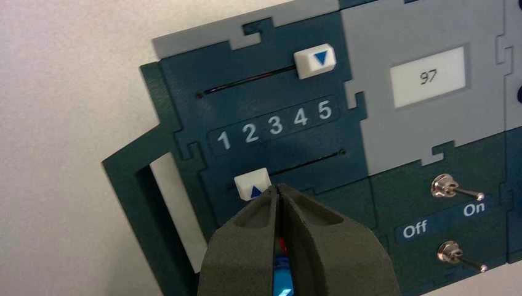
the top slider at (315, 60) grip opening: 13 millimeters
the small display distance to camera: 157 millimeters
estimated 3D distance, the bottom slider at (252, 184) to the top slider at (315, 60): 71 millimeters
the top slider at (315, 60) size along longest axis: 19 millimeters
